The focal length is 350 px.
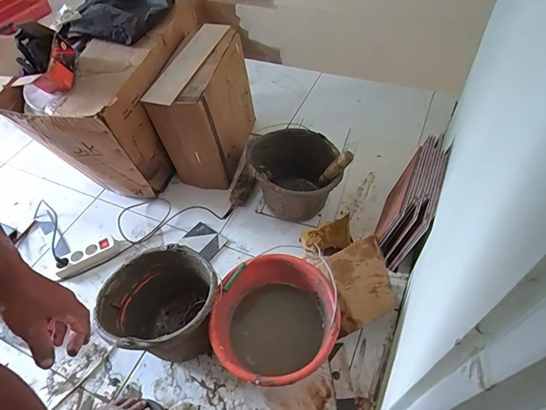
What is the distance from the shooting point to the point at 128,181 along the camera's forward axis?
1149mm

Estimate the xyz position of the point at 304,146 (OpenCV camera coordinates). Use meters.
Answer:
(0.102, -0.191, 1.148)

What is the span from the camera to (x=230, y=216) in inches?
46.65

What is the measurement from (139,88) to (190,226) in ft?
1.47

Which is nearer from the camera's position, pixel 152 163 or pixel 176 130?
pixel 176 130

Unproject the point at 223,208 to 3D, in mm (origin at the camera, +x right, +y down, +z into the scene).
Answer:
(-173, 13, 1238)

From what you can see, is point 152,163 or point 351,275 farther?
point 152,163

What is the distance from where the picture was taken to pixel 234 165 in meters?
1.31

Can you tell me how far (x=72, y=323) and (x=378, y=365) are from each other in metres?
0.70

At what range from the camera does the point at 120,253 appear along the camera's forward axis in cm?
113.1

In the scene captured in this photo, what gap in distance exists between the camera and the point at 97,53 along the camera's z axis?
3.354 feet

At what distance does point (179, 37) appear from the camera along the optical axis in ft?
3.90

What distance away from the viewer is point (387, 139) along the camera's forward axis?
1490 millimetres

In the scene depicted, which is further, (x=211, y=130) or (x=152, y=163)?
(x=152, y=163)

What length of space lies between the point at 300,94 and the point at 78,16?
0.90m

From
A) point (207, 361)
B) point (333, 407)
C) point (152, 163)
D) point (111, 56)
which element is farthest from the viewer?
point (152, 163)

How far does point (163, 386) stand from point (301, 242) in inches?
21.14

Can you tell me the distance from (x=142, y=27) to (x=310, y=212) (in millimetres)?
761

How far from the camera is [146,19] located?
3.489 feet

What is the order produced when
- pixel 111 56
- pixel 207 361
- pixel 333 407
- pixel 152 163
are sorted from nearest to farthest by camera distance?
pixel 333 407 → pixel 207 361 → pixel 111 56 → pixel 152 163

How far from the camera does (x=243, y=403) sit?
847 millimetres

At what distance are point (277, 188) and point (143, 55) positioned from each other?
1.786ft

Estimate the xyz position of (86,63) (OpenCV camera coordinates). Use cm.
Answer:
(-52.7, -40.0, 100.0)
